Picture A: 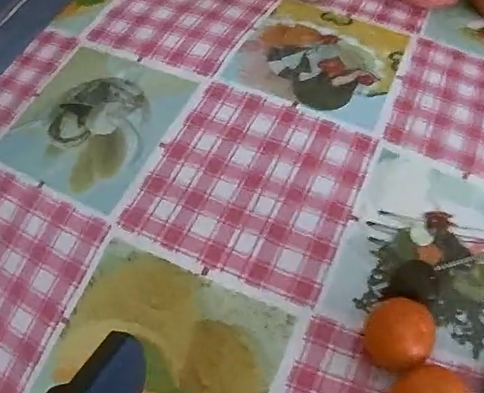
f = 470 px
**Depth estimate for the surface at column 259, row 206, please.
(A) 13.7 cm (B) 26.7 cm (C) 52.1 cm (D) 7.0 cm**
(B) 26.7 cm

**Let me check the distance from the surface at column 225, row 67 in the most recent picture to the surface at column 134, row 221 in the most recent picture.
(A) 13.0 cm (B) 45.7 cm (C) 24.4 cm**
(A) 13.0 cm

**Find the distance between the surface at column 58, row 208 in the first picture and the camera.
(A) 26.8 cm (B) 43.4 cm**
(A) 26.8 cm

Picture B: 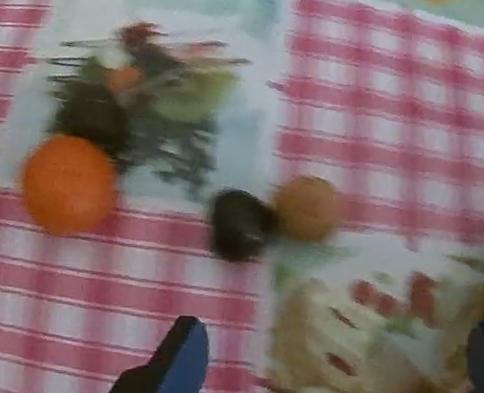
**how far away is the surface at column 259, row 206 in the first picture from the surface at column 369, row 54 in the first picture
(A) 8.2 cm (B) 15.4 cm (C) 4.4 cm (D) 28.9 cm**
(B) 15.4 cm

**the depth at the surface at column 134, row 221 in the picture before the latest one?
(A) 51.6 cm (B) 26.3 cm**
(B) 26.3 cm

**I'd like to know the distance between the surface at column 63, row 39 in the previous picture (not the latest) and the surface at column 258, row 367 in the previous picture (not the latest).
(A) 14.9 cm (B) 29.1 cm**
(B) 29.1 cm

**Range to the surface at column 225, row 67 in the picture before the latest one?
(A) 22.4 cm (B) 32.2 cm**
(B) 32.2 cm

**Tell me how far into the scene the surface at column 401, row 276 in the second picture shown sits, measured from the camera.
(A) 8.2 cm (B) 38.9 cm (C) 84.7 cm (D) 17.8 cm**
(D) 17.8 cm

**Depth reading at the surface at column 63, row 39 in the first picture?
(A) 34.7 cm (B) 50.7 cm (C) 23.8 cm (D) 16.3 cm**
(A) 34.7 cm

